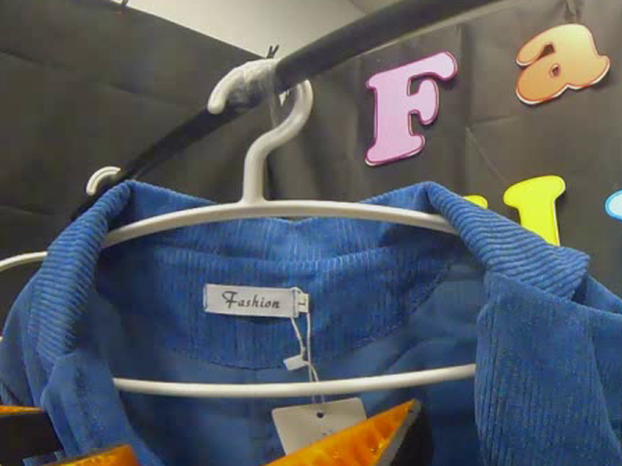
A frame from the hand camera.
Q: The spot at pixel [229, 176] and the spot at pixel [574, 27]: distance?
Options: 28.1 inches | 60.5 inches | 41.2 inches
A: 41.2 inches
Q: What depth does the camera see the spot at pixel [574, 27] at?
Options: 22.7 inches | 32.3 inches
A: 32.3 inches
Q: how far away is the spot at pixel [550, 339] from the camera in this shot
Options: 3.6 inches | 6.2 inches | 10.6 inches
A: 6.2 inches
Q: Any idea how far the spot at pixel [157, 117] is from the spot at pixel [550, 339]?
Options: 47.6 inches | 31.7 inches | 71.2 inches | 21.2 inches
A: 47.6 inches
Q: Distance between the spot at pixel [375, 204] and the spot at pixel [267, 375] please
Options: 8.4 inches | 4.6 inches
A: 4.6 inches
Q: Camera distance of the spot at pixel [267, 375]?
Options: 27.8 inches | 4.8 inches | 15.5 inches | 8.7 inches
A: 8.7 inches
Q: The spot at pixel [556, 89] vs the spot at pixel [157, 117]: is the first one nearer the camera?
Options: No | Yes
A: Yes
